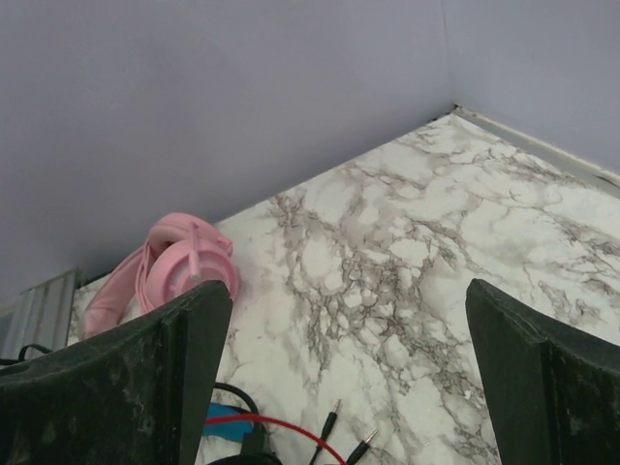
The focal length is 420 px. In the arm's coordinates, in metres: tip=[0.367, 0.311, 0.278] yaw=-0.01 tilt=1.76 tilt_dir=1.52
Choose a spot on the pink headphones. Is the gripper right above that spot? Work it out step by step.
Pink headphones: pixel (182, 256)
Going straight down, the gripper lands: below the image
Offset right in the image ≈ -0.232 m
Offset up in the image ≈ 0.249 m
Image right, in the arm's axes = (cos(yaw), sin(yaw)) = (cos(-0.01), sin(-0.01)) = (1.000, -0.010)
Image up, in the arm's axes = (-sin(yaw), cos(yaw)) = (0.010, 1.000)
Move = offset right · image right + offset up · image up = -0.232 · (1.000, -0.010) + 0.249 · (0.010, 1.000) = (-0.230, 0.251) m
New position = tip + move = (0.367, 0.311) + (-0.230, 0.251) = (0.137, 0.562) m
Distance to move = √((-0.230)² + 0.251²) = 0.340 m
Lined up (within 0.02 m)? 0.340 ≥ 0.02, so no
